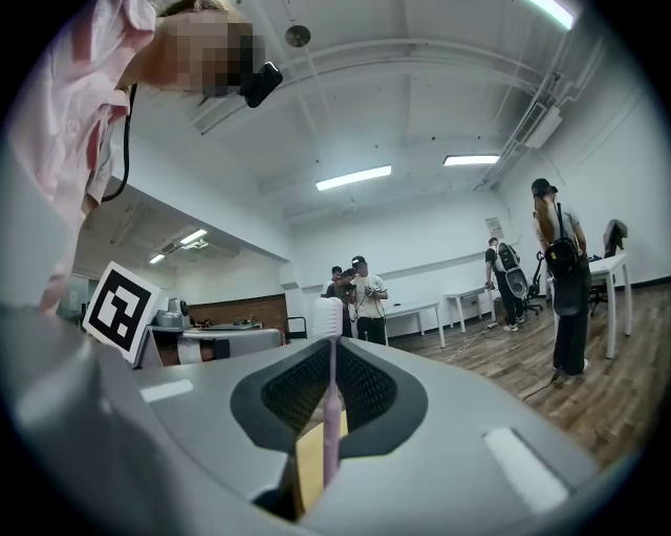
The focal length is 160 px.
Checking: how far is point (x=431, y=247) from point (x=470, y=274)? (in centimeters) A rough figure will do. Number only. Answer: 108
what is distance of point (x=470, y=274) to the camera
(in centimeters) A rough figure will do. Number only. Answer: 285
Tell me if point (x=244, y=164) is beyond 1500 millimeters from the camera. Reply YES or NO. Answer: YES
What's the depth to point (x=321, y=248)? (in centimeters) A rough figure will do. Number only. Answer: 365
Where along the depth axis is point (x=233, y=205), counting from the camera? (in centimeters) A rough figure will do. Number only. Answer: 202
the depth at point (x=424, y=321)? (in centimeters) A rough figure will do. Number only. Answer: 292
